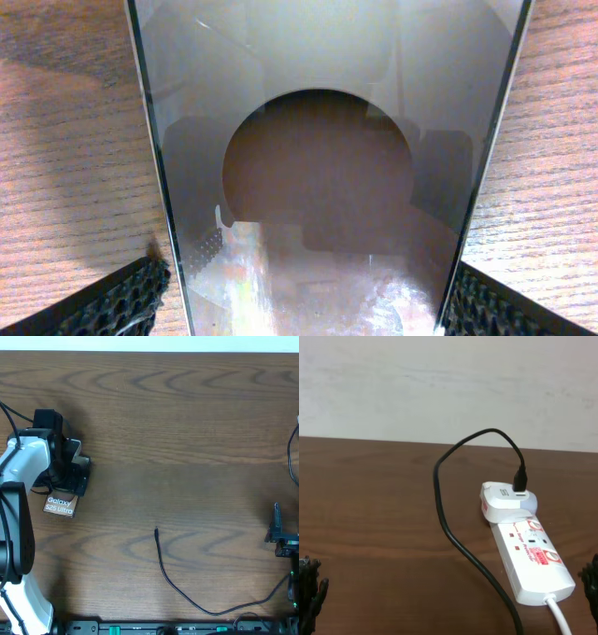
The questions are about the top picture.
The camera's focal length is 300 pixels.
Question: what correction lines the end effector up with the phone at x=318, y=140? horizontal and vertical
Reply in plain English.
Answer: The offset is 0.005m right and 0.044m up.

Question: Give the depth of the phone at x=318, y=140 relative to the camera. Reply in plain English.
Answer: Maybe 0.078m.

